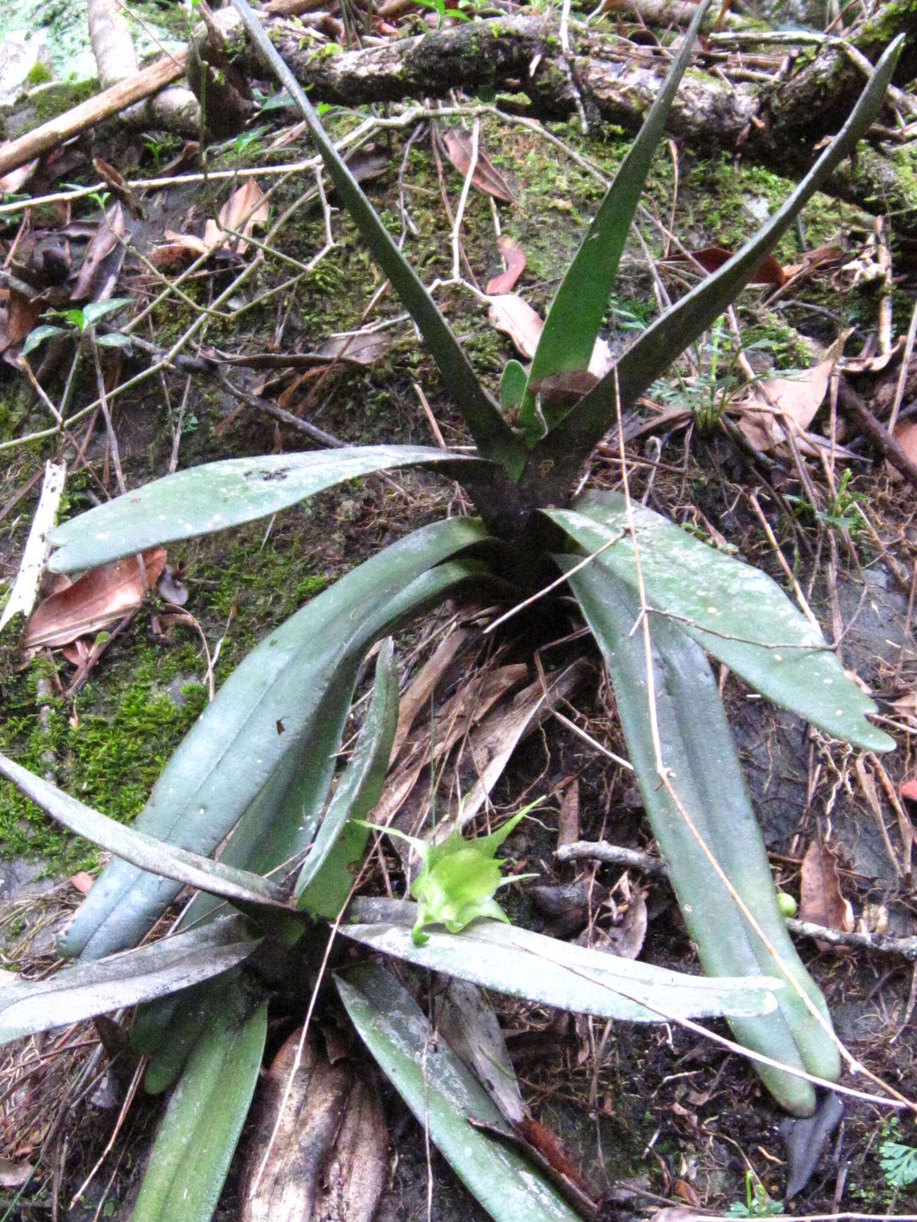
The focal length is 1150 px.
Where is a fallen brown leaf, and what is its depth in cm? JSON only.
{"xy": [94, 600], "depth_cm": 47.2}
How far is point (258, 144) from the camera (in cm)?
56.6
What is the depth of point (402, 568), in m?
0.379
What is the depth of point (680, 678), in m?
0.336
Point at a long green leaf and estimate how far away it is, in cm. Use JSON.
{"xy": [713, 823], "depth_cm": 31.4}
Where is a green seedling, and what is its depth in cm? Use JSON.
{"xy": [80, 325], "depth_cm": 48.7}
